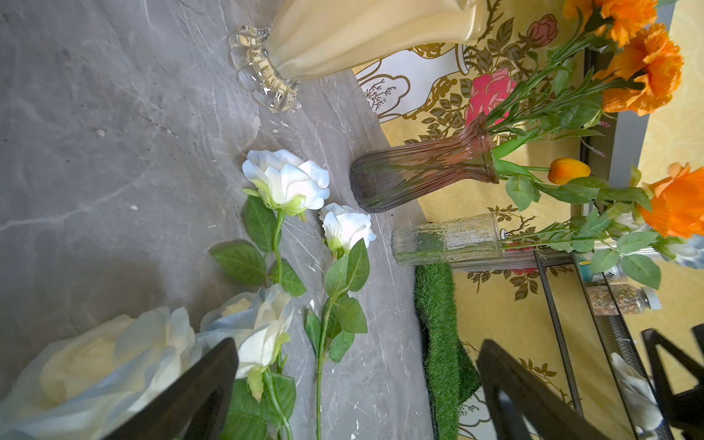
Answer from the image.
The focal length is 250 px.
Depth estimate for the pale blue-white rose at (292, 182), please.
23.2 centimeters
Depth estimate for the green stem at (284, 419), please.
20.8 centimeters
Depth estimate for the orange-yellow tulip at (565, 168), please.
33.0 centimeters
How long is the pale blue-white rose at (292, 182), measured along its longest visible side?
8.7 centimeters
